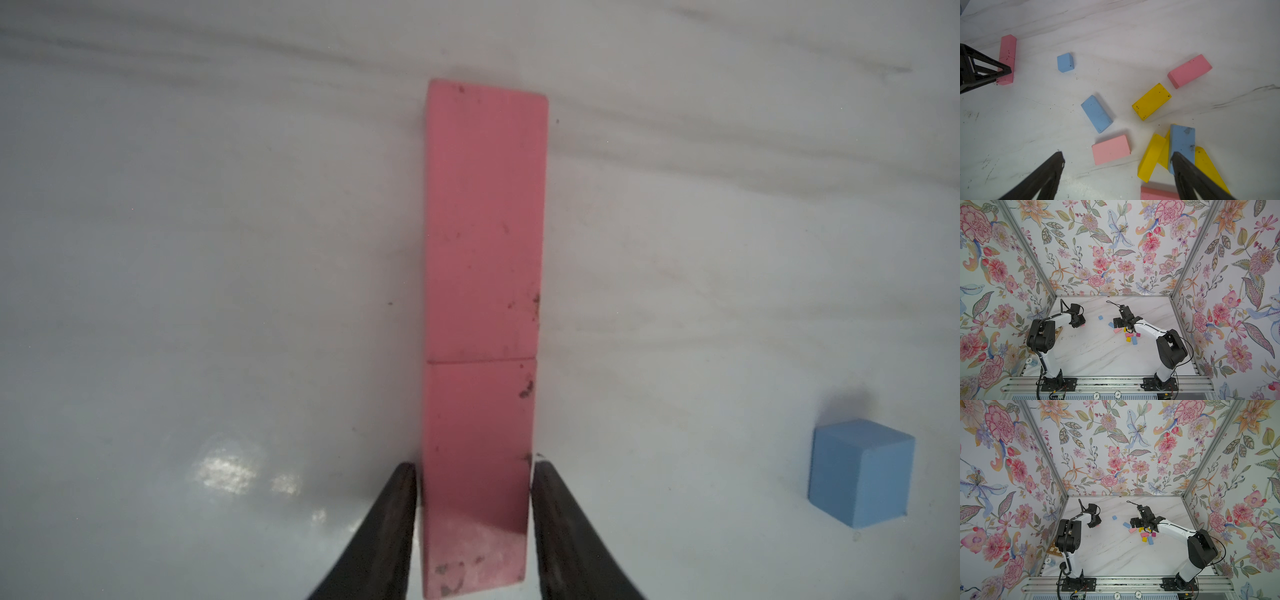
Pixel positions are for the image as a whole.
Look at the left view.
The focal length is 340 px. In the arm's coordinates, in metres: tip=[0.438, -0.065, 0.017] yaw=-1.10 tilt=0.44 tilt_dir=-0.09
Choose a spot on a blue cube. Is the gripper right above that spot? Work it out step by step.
Blue cube: at (861, 481)
Going straight down, the gripper lands at: (476, 483)
Gap right in the image ~ 0.141 m
Gap up in the image ~ -0.017 m
Image right, in the arm's axes = (cos(yaw), sin(yaw)) = (cos(-1.10), sin(-1.10)) = (0.454, -0.891)
Image up, in the arm's axes = (-sin(yaw), cos(yaw)) = (0.891, 0.454)
Move = gap right * image right + gap up * image up = 0.141 * (0.454, -0.891) + (-0.017) * (0.891, 0.454) = (0.049, -0.133) m
Target = tip + move = (0.438, -0.065) + (0.049, -0.133) = (0.487, -0.198) m
Length of the move = sqrt(0.049**2 + (-0.133)**2) = 0.142 m
Lined up (within 0.02 m)? 0.142 >= 0.02, so no
